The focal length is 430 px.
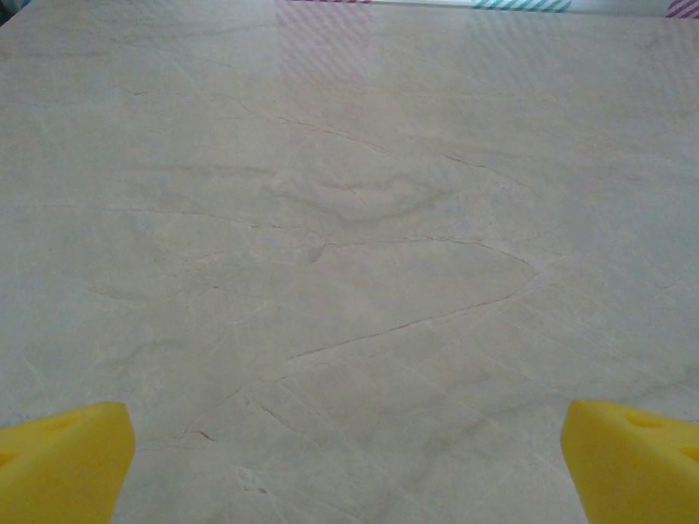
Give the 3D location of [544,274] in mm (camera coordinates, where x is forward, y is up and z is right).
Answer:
(196, -5, 92)

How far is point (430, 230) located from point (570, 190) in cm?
8.7

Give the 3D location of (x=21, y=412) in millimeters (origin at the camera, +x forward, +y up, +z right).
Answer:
(150, -53, -114)

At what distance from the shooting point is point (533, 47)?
333 mm

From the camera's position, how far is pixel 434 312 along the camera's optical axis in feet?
0.594

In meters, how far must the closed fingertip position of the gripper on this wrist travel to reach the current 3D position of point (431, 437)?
0.069

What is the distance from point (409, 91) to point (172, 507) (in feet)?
0.870

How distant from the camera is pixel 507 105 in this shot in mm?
281

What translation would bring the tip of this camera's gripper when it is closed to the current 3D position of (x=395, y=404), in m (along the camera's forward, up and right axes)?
(0.064, -0.016, 0.018)

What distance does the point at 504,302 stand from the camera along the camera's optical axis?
18.5 centimetres

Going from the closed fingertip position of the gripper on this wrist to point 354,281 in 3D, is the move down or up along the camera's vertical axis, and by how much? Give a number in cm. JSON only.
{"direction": "up", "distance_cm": 2.7}

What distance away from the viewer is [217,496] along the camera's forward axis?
0.446 ft

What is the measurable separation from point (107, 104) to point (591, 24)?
1.269 feet

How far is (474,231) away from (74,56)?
30.3 centimetres

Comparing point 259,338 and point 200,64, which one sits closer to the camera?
point 259,338

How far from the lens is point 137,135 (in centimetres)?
24.9

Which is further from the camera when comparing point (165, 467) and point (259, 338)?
point (259, 338)

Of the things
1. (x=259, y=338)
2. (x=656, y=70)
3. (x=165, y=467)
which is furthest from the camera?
(x=656, y=70)

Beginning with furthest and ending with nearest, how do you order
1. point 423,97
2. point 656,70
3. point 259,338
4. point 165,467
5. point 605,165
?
point 656,70 > point 423,97 > point 605,165 > point 259,338 > point 165,467

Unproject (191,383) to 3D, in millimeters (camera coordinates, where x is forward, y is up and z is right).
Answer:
(158, -45, -56)

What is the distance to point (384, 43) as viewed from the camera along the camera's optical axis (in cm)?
32.8

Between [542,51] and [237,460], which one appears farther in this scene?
[542,51]

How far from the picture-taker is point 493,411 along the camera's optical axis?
0.512ft

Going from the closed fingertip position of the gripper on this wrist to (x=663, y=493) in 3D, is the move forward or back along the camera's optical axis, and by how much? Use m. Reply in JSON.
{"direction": "back", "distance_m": 0.026}

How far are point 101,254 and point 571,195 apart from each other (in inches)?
9.37

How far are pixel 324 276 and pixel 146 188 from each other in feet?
0.356

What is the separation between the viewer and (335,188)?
0.742 feet
